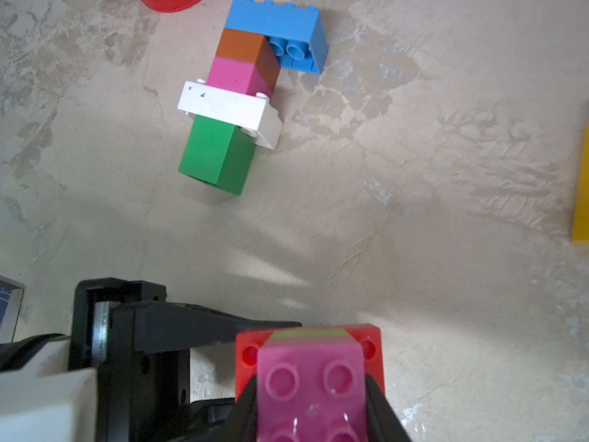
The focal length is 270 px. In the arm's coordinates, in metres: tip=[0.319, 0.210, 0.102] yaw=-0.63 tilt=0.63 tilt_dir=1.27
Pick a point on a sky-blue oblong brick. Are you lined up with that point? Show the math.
Sky-blue oblong brick: at (274, 21)
Spot straight below the gripper: (314, 395)
Gap right in the picture ≈ -0.039 m
Gap up in the picture ≈ 0.192 m
Picture right, in the arm's axes = (cos(yaw), sin(yaw)) = (cos(-0.63), sin(-0.63)) = (0.808, -0.589)
Picture up, in the arm's axes = (-sin(yaw), cos(yaw)) = (0.589, 0.808)
Move = gap right × picture right + gap up × picture up = -0.039 × (0.808, -0.589) + 0.192 × (0.589, 0.808) = (0.082, 0.178) m
New position = tip + move = (0.319, 0.210) + (0.082, 0.178) = (0.401, 0.388) m
Distance to move = √(0.082² + 0.178²) = 0.196 m
Lined up (within 0.02 m)? 0.196 ≥ 0.02, so no
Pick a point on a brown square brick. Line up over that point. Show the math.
Brown square brick: at (241, 46)
Spot straight below the gripper: (314, 395)
Gap right in the picture ≈ -0.063 m
Gap up in the picture ≈ 0.180 m
Picture right, in the arm's axes = (cos(yaw), sin(yaw)) = (cos(-0.63), sin(-0.63)) = (0.808, -0.589)
Picture up, in the arm's axes = (-sin(yaw), cos(yaw)) = (0.589, 0.808)
Move = gap right × picture right + gap up × picture up = -0.063 × (0.808, -0.589) + 0.180 × (0.589, 0.808) = (0.055, 0.183) m
New position = tip + move = (0.319, 0.210) + (0.055, 0.183) = (0.374, 0.393) m
Distance to move = √(0.055² + 0.183²) = 0.191 m
Lined up before the move (within 0.02 m)? 0.191 ≥ 0.02, so no
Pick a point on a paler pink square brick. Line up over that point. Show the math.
Paler pink square brick: at (231, 75)
Spot straight below the gripper: (314, 395)
Gap right in the picture ≈ -0.070 m
Gap up in the picture ≈ 0.162 m
Picture right, in the arm's axes = (cos(yaw), sin(yaw)) = (cos(-0.63), sin(-0.63)) = (0.808, -0.589)
Picture up, in the arm's axes = (-sin(yaw), cos(yaw)) = (0.589, 0.808)
Move = gap right × picture right + gap up × picture up = -0.070 × (0.808, -0.589) + 0.162 × (0.589, 0.808) = (0.039, 0.172) m
New position = tip + move = (0.319, 0.210) + (0.039, 0.172) = (0.358, 0.382) m
Distance to move = √(0.039² + 0.172²) = 0.176 m
Lined up before the move (within 0.02 m)? 0.176 ≥ 0.02, so no
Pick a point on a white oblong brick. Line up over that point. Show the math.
White oblong brick: at (223, 105)
Spot straight below the gripper: (314, 395)
Gap right in the picture ≈ -0.075 m
Gap up in the picture ≈ 0.143 m
Picture right, in the arm's axes = (cos(yaw), sin(yaw)) = (cos(-0.63), sin(-0.63)) = (0.808, -0.589)
Picture up, in the arm's axes = (-sin(yaw), cos(yaw)) = (0.589, 0.808)
Move = gap right × picture right + gap up × picture up = -0.075 × (0.808, -0.589) + 0.143 × (0.589, 0.808) = (0.024, 0.160) m
New position = tip + move = (0.319, 0.210) + (0.024, 0.160) = (0.343, 0.370) m
Distance to move = √(0.024² + 0.160²) = 0.162 m
Lined up before the move (within 0.02 m)? 0.162 ≥ 0.02, so no
